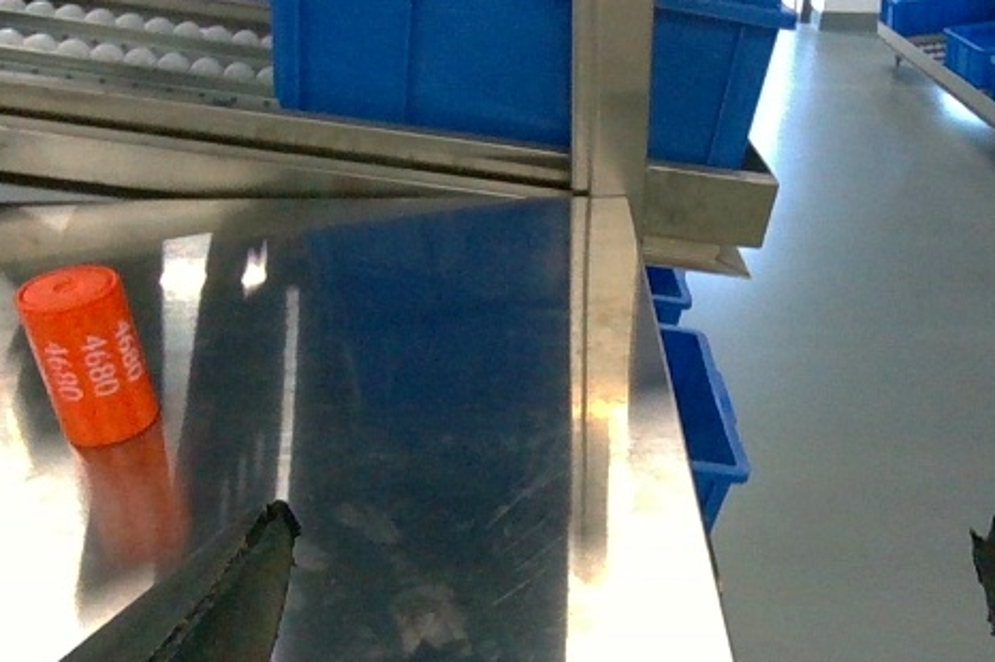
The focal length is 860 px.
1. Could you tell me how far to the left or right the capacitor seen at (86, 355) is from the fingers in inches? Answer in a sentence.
It's 9.6 inches to the left.
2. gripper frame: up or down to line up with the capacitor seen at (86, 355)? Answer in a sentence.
It's down.
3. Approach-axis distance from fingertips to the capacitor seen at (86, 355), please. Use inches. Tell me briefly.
Still 10.8 inches.
